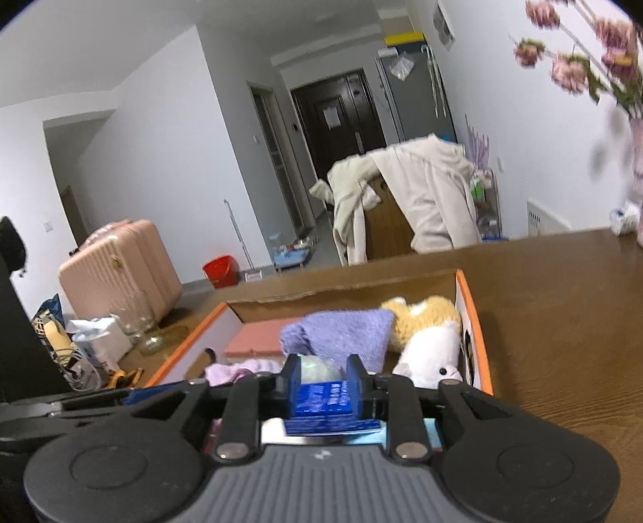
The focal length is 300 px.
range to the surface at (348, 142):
445 centimetres
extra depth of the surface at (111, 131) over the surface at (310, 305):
235 centimetres
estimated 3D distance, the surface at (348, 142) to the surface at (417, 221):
385 centimetres
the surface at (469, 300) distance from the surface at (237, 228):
285 centimetres
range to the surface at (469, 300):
26 centimetres
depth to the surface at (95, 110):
240 centimetres
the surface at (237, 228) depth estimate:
292 centimetres
